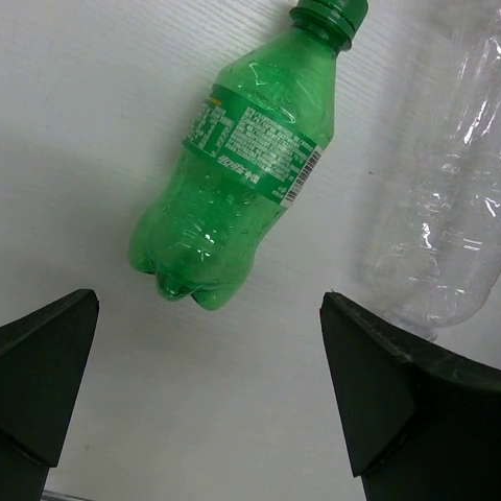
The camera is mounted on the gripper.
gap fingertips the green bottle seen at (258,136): 0.07 m
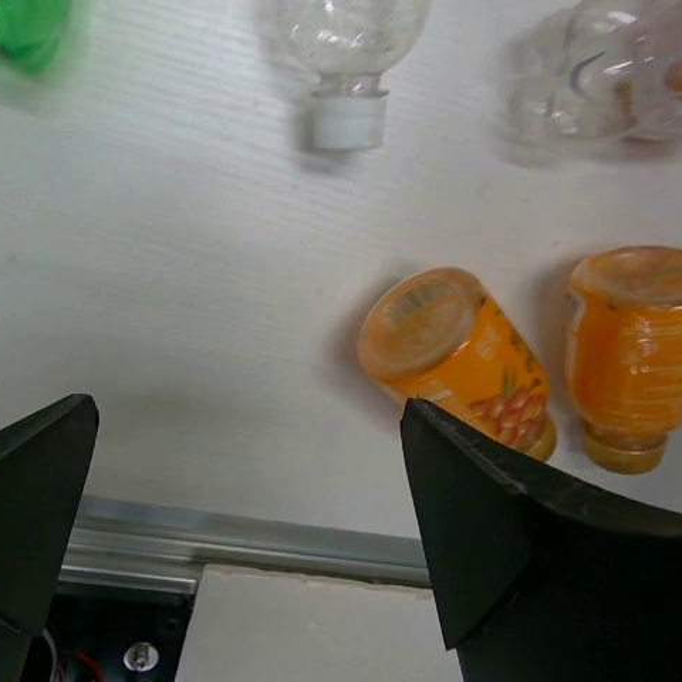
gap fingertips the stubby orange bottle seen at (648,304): 0.21 m
